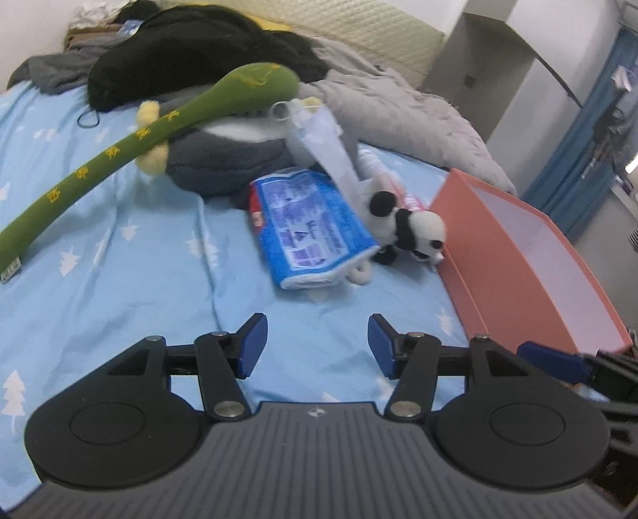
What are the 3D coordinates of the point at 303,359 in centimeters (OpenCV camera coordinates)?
(-1.2, 9.0, 23.6)

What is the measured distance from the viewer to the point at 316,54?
0.855 meters

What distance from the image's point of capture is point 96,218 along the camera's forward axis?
0.819 ft

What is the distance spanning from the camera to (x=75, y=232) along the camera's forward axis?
0.227 metres

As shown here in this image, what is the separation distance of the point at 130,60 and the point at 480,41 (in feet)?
7.153

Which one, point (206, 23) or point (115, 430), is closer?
point (115, 430)

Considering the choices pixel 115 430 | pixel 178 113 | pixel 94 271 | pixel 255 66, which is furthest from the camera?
pixel 255 66

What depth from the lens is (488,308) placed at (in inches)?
11.95

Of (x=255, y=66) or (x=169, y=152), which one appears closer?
(x=169, y=152)

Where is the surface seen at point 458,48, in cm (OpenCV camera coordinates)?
(97.7, -140.7, 155.2)

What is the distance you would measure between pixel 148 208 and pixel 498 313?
408 millimetres

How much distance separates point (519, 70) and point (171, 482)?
7.292 ft

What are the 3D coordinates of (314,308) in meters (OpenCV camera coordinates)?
(-0.003, 0.055, 0.281)

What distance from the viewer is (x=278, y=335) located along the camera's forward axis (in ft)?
0.803

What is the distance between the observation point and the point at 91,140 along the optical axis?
0.332 metres

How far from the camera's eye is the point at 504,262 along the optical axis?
0.965ft

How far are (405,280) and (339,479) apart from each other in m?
0.336

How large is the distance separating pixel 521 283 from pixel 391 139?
47.0 centimetres

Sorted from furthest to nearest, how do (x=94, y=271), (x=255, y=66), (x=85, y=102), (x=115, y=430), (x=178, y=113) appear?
(x=85, y=102) > (x=255, y=66) > (x=178, y=113) > (x=94, y=271) > (x=115, y=430)

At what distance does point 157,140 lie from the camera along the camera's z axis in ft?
0.838

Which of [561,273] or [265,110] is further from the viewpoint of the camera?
[561,273]

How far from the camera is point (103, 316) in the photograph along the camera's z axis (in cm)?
18.8

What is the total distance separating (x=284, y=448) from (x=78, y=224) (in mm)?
311
